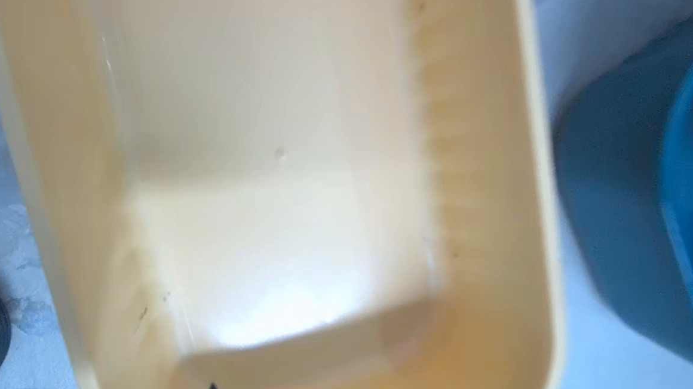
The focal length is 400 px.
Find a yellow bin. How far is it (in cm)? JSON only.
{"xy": [254, 18], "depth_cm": 17.5}
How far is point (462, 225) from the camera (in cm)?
18.0
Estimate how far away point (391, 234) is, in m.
0.196
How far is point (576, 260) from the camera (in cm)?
22.0
